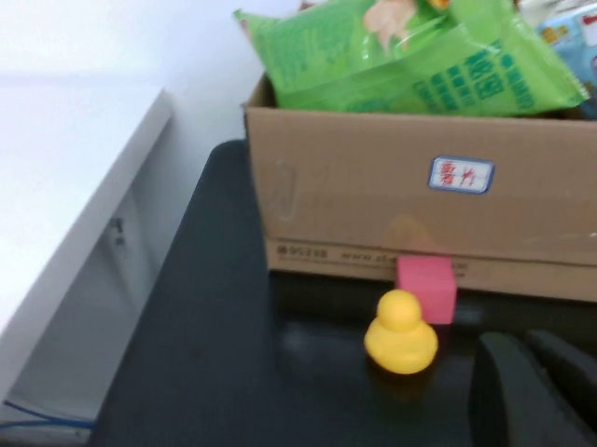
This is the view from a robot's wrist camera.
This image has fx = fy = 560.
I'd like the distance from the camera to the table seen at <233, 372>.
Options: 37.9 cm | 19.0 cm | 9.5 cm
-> 37.9 cm
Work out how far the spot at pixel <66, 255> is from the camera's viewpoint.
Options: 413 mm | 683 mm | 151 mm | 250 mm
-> 413 mm
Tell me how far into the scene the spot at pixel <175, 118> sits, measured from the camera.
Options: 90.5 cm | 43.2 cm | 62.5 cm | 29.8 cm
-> 62.5 cm
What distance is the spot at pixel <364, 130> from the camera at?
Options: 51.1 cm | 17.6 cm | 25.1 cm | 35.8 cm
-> 35.8 cm
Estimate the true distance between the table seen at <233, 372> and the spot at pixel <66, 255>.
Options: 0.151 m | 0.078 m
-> 0.151 m
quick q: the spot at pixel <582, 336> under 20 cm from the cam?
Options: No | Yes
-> No
